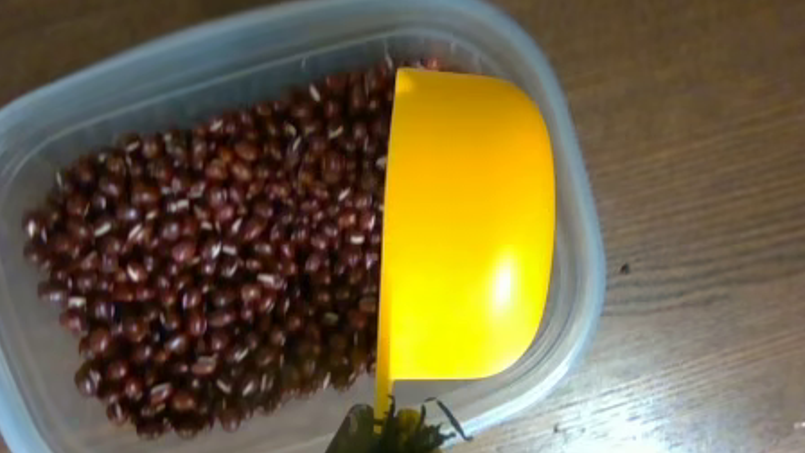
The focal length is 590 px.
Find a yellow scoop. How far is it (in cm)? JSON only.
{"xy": [469, 196], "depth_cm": 9.5}
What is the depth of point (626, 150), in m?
0.227
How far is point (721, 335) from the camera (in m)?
0.236
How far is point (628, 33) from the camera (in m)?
0.223
